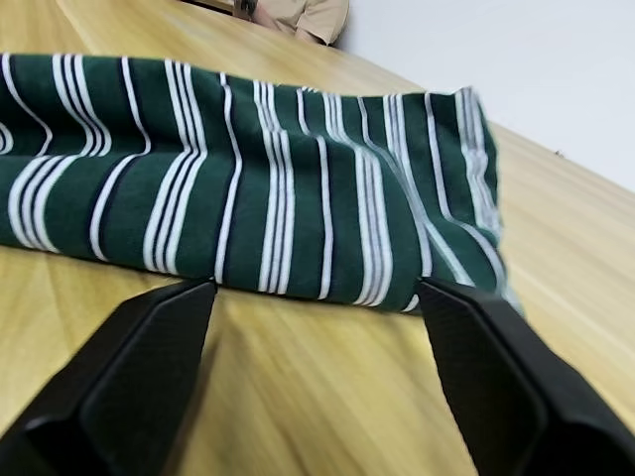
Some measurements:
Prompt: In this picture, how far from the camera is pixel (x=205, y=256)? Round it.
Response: Roughly 0.12 m.

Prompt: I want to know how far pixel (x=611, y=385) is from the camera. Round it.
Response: Roughly 0.14 m.

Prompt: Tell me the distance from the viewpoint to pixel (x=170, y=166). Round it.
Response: Roughly 0.13 m.

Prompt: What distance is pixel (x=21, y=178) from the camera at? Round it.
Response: Roughly 0.11 m.

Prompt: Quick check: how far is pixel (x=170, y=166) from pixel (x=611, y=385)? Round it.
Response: Roughly 0.23 m.

